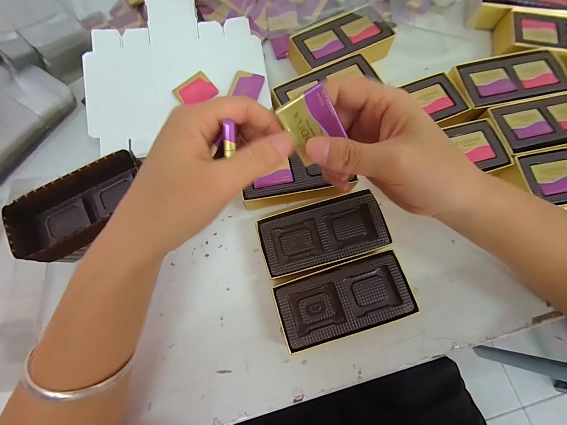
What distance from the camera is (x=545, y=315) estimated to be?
0.235 metres

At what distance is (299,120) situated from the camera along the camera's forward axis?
0.499 ft

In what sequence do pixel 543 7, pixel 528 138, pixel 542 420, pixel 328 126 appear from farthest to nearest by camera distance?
pixel 542 420, pixel 543 7, pixel 528 138, pixel 328 126

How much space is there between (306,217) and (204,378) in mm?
170

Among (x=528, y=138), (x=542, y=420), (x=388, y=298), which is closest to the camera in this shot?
(x=388, y=298)

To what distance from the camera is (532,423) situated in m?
0.803

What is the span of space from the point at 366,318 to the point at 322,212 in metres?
0.098

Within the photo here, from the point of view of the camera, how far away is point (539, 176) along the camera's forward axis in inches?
9.58

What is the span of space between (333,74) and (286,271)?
221 mm

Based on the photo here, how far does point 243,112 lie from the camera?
0.148 m

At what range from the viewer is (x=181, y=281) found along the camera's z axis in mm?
251

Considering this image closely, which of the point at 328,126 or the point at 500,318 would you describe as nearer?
the point at 328,126

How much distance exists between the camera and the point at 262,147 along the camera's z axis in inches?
5.58

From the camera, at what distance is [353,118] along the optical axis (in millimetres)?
165

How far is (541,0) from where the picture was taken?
1.014 feet

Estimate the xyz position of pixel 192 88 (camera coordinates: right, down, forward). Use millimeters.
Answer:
(-99, -133, 272)

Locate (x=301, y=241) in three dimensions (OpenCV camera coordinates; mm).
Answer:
(17, 27, 234)

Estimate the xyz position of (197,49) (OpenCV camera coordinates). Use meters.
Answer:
(-0.100, -0.191, 0.294)

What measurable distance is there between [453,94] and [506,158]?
86 millimetres

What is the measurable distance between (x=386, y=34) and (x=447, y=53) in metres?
0.095

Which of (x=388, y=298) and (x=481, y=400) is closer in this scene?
(x=388, y=298)

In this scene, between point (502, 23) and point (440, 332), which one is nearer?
point (440, 332)

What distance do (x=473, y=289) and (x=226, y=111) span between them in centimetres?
27.2
